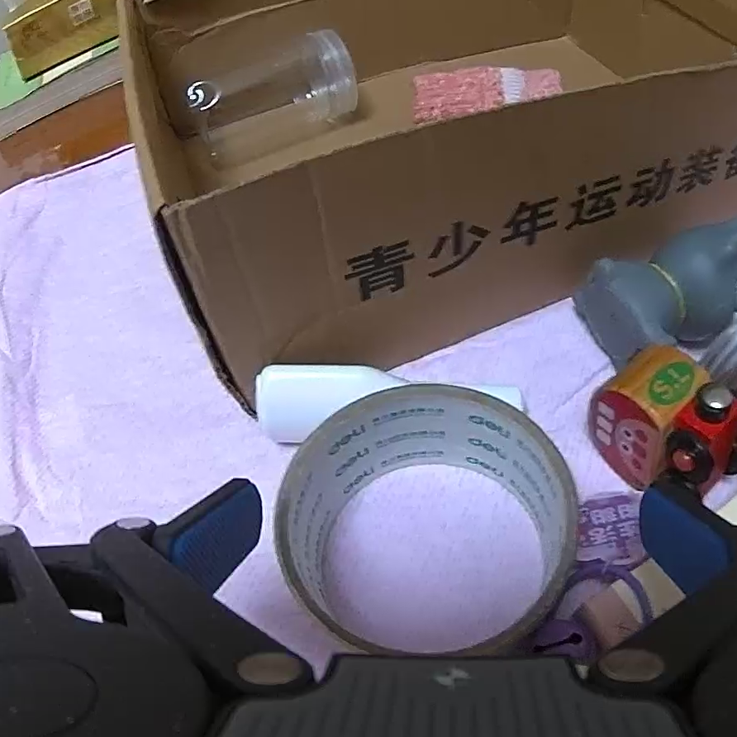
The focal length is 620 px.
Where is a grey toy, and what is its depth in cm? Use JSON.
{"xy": [694, 282], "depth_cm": 21.5}
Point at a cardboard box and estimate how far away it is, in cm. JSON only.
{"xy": [377, 241], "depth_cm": 18.7}
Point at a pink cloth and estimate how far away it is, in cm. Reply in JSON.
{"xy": [19, 368], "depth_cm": 23.9}
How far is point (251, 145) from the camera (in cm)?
31.6
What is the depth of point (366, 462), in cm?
20.2
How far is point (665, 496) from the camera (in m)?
0.126
